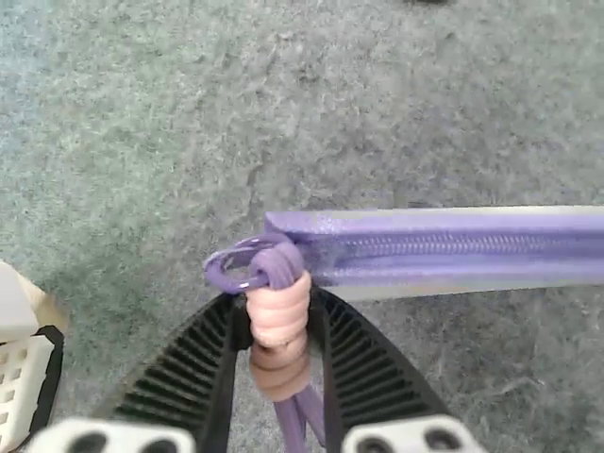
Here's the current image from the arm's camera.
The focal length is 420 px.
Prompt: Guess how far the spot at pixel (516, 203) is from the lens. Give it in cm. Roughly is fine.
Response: Approximately 25 centimetres

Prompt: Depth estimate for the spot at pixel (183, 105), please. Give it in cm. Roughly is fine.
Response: Approximately 26 centimetres

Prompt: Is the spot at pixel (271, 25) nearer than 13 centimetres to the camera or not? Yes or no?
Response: No

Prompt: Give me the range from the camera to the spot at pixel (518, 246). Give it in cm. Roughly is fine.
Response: Approximately 15 centimetres

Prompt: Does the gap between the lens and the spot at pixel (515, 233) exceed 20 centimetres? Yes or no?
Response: No

